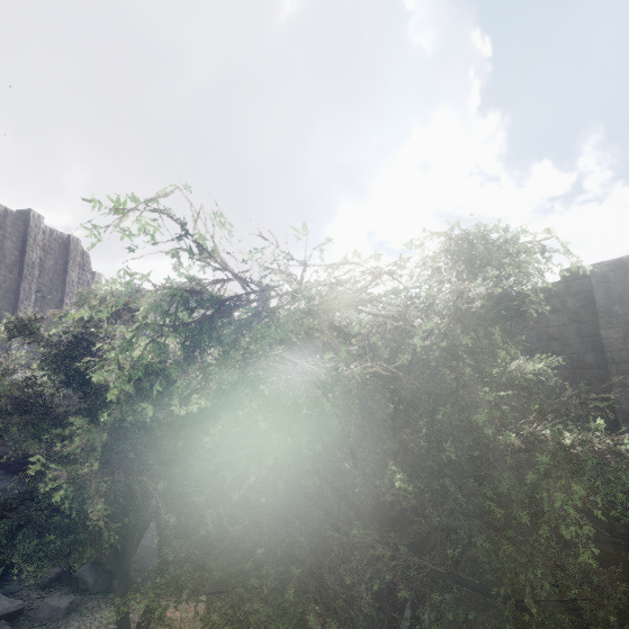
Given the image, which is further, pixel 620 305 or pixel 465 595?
pixel 620 305

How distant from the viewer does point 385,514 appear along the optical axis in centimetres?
654

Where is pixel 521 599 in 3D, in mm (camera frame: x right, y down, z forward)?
(2813, 3874, 4642)

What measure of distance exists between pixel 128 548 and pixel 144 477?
309 inches

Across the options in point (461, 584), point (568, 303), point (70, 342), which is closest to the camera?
point (461, 584)

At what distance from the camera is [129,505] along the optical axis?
8649 millimetres

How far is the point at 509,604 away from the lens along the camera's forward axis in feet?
13.8

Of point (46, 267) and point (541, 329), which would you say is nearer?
point (541, 329)

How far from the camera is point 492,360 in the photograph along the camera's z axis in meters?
5.40

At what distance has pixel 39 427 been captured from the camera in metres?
8.88

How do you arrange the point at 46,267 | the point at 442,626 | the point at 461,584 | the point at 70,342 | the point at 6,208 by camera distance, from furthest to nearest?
the point at 46,267 > the point at 6,208 > the point at 70,342 > the point at 442,626 > the point at 461,584

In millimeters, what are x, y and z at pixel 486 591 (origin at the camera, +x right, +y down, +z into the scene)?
(2378, 3828, 4736)

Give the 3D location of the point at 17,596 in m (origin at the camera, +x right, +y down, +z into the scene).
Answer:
(-11.80, 11.28, 14.24)

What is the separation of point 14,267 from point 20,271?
0.50 metres

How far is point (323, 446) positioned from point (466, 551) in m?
3.80

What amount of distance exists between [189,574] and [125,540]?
686cm

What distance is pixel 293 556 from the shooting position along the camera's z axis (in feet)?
17.2

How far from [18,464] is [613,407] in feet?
81.3

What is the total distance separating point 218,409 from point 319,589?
10.6 feet

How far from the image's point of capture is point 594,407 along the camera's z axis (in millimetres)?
10475

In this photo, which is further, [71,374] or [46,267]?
[46,267]

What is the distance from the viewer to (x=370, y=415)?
10.2ft

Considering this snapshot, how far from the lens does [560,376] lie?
11322 millimetres
